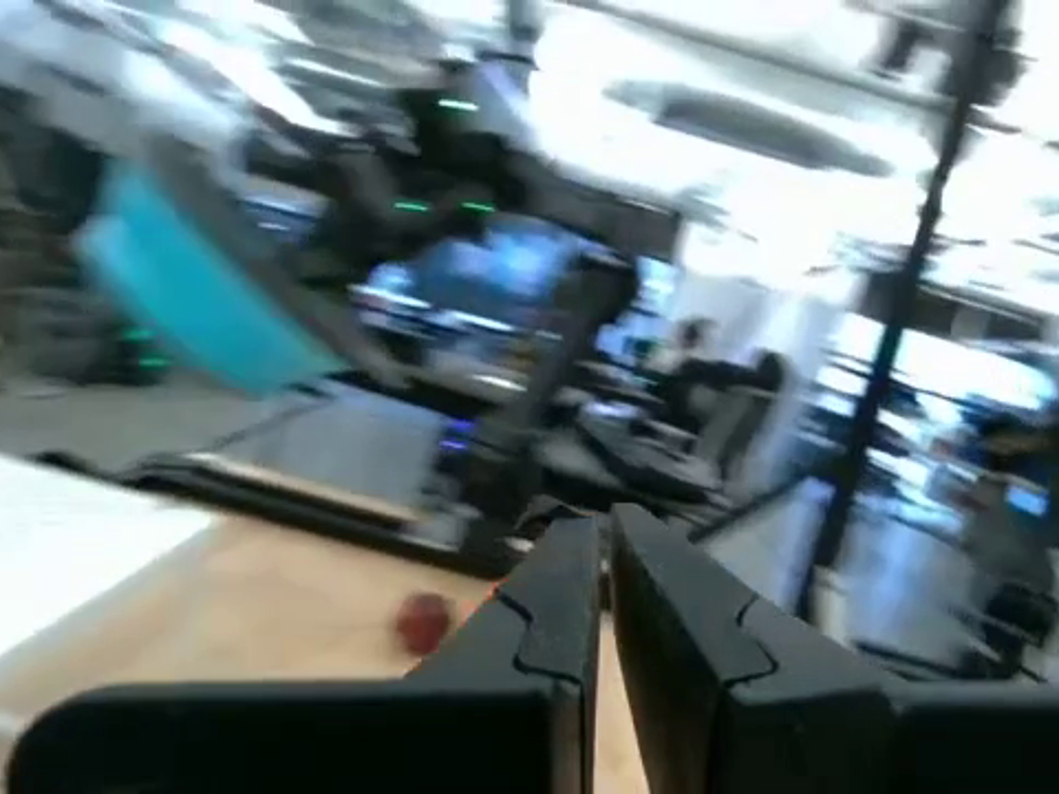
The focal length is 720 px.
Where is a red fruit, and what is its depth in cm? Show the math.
Position in the image: (426, 616)
Endpoints: (408, 651), (436, 596)
Size in pixels = √((436 − 408)² + (651 − 596)²) = 62 px
Real size ≈ 4.7 cm
Depth = focal length × real size / size in pixels = 720 × 4.7 / 62 = 54.6 cm
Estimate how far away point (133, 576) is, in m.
0.285
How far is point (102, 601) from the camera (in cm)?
26.4
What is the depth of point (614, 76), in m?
4.074
